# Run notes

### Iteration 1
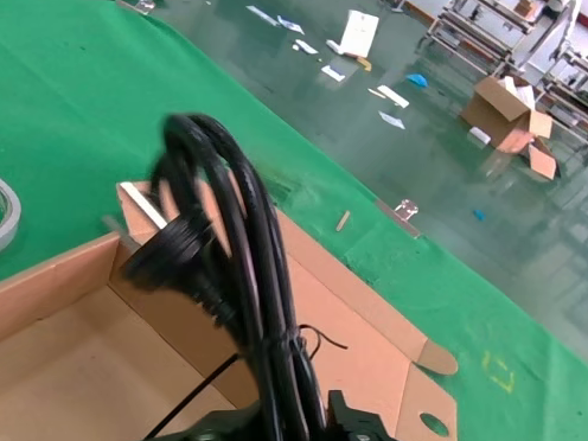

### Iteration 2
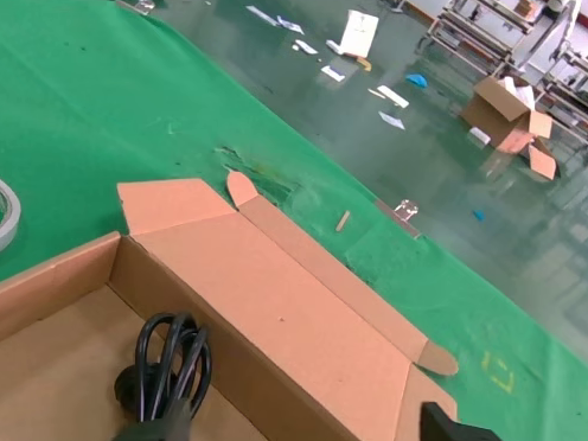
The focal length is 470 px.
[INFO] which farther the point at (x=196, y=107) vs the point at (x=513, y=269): point at (x=513, y=269)
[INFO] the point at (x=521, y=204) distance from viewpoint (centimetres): 355.0
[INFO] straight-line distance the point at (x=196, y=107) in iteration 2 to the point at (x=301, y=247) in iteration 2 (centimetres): 25.2
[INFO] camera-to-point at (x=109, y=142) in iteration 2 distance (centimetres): 47.1
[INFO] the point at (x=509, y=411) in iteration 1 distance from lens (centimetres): 46.0
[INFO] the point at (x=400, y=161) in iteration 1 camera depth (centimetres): 303.9
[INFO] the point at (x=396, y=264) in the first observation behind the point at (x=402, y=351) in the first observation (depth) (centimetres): 11.1
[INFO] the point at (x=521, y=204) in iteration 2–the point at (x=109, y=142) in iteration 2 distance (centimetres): 361.9
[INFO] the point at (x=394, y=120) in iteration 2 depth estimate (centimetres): 352.6
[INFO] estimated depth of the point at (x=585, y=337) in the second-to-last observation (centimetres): 257.5
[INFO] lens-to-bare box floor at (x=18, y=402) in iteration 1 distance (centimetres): 25.8
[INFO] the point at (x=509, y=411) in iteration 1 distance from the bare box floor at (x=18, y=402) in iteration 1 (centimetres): 43.3
